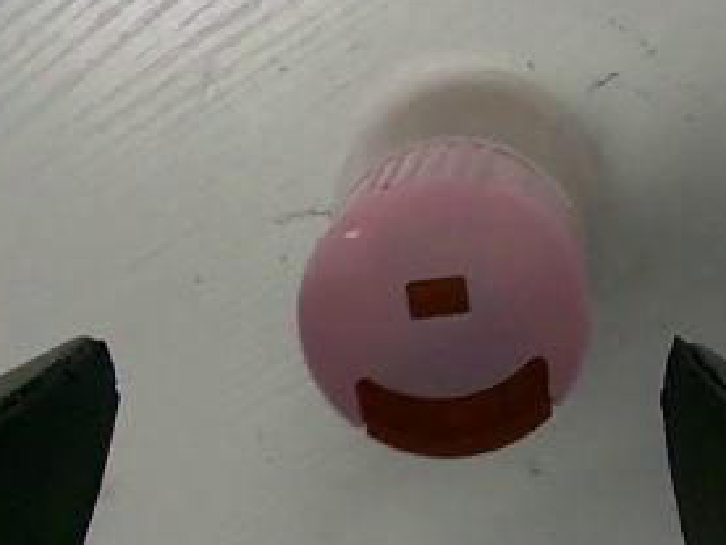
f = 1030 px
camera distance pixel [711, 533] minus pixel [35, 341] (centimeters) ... -16.8
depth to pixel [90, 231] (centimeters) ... 28.2
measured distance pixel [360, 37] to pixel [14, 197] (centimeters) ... 10.4
